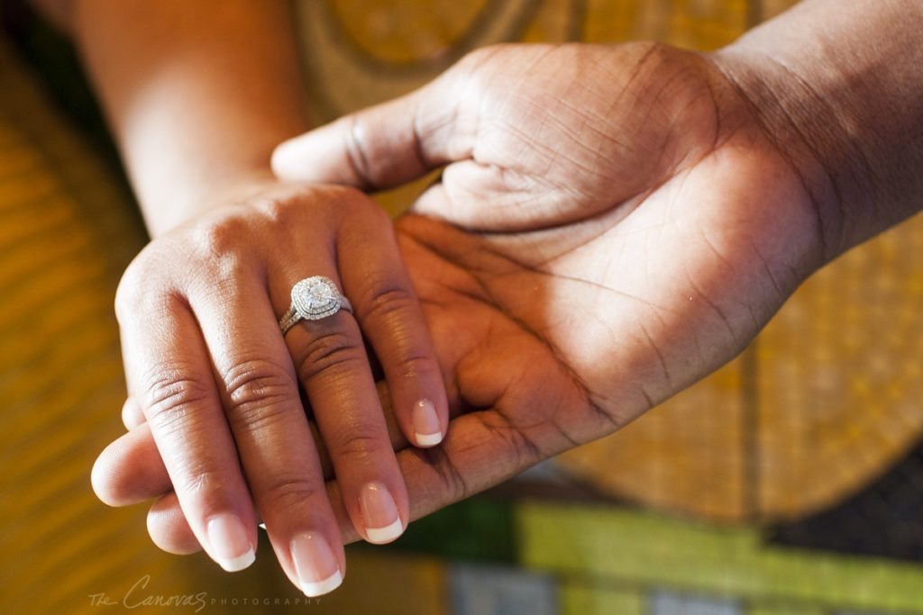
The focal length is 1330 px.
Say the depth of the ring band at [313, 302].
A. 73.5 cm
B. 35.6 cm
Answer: B
